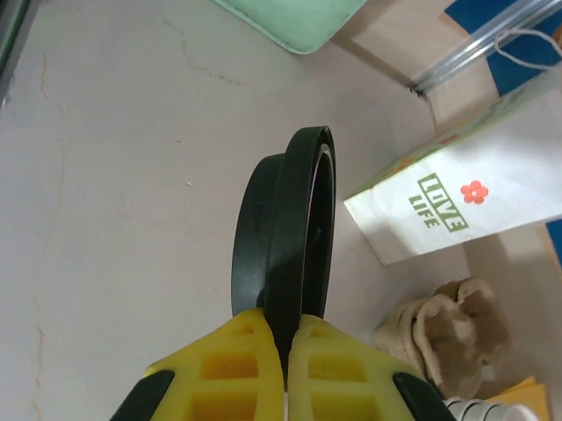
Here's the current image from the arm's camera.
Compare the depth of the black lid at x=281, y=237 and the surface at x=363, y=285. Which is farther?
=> Of the pair the black lid at x=281, y=237 and the surface at x=363, y=285, the one farther out is the surface at x=363, y=285.
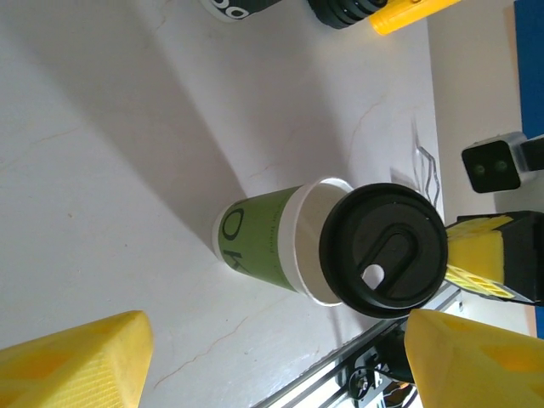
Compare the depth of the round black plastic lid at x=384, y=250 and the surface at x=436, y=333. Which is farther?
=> Of the pair the round black plastic lid at x=384, y=250 and the surface at x=436, y=333, the one farther out is the round black plastic lid at x=384, y=250.
